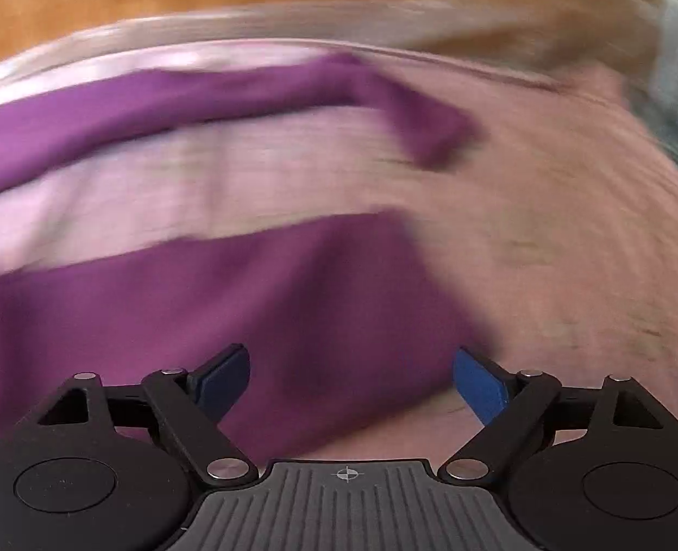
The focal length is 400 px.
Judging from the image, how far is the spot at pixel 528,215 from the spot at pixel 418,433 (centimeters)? 16.0 cm.
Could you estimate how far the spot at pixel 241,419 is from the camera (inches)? 5.8 in.
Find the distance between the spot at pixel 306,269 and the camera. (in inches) 7.7 in.
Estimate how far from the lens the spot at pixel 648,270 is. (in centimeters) 21.4 cm.
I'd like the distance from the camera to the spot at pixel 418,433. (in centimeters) 14.8 cm.
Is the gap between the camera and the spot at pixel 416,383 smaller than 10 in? Yes.
